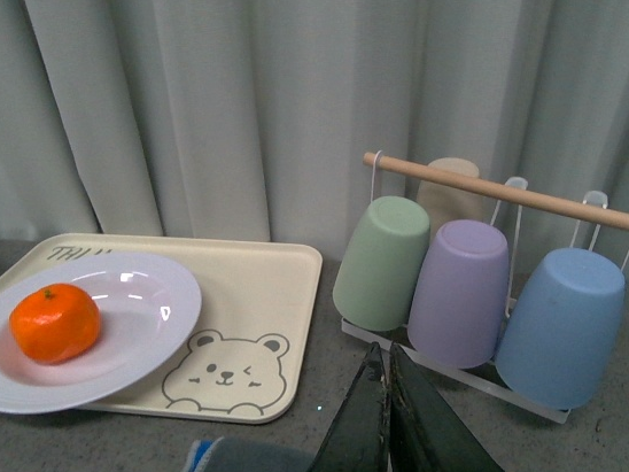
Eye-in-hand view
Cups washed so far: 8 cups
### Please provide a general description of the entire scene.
A cream tray and a white plate holding an orange fruit rest on a dark grey speckled surface. To the right, several pastel-coloured cups hang inverted on a rack with a wooden bar. A pale grey curtain forms the background, and dark gripper fingers extend into view from the bottom edge.

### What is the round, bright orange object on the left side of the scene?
It is an orange citrus fruit, resembling a mandarin.

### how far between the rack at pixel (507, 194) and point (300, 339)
24.8 centimeters

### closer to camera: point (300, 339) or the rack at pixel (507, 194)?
the rack at pixel (507, 194)

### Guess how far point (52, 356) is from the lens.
43.8 centimeters

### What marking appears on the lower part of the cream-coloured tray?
A winking bear's face

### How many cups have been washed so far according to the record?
8 cups

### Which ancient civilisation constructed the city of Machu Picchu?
The Inca civilisation

